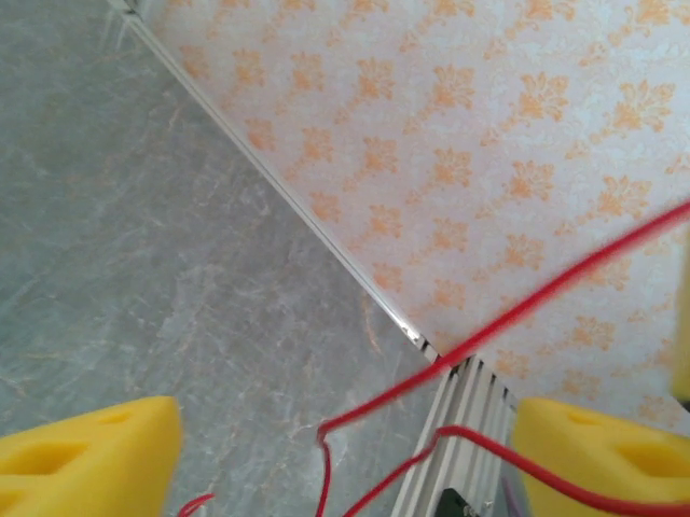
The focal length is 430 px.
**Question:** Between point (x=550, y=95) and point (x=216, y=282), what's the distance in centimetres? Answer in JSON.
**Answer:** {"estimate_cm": 39.5}

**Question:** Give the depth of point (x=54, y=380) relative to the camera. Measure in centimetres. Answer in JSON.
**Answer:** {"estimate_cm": 29.8}

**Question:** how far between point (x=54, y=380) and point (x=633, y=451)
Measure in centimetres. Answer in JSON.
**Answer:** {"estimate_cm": 34.4}

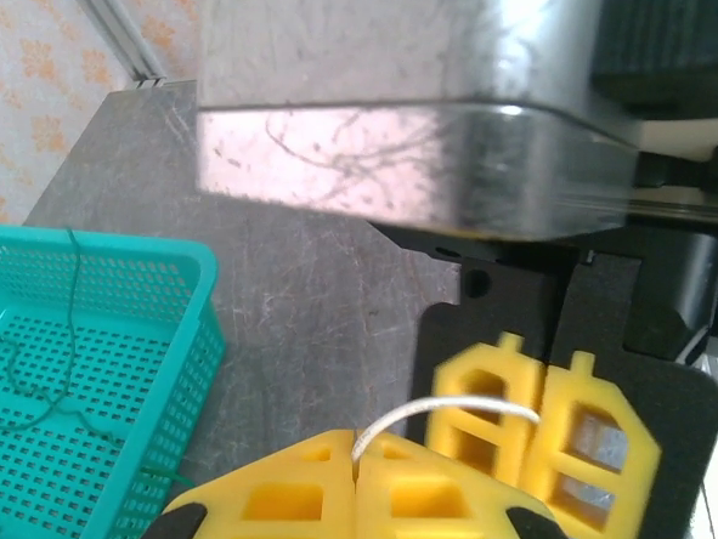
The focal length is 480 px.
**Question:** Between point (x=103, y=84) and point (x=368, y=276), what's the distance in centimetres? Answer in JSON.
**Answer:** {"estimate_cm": 56.9}

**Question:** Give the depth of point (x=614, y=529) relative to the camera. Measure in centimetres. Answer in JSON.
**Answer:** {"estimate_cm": 8.0}

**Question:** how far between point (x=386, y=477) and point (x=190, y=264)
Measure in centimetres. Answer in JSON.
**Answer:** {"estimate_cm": 31.8}

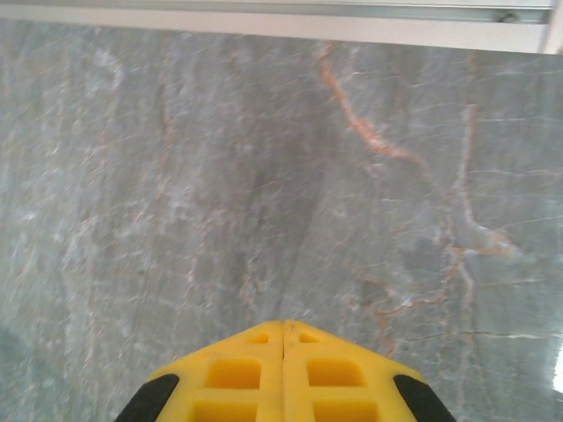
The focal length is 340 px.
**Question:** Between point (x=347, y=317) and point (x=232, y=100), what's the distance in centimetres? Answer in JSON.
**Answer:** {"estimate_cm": 14.8}

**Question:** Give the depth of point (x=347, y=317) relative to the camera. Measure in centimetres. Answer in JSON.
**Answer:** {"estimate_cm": 17.4}

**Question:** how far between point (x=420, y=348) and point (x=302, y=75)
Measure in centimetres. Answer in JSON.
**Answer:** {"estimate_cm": 16.0}

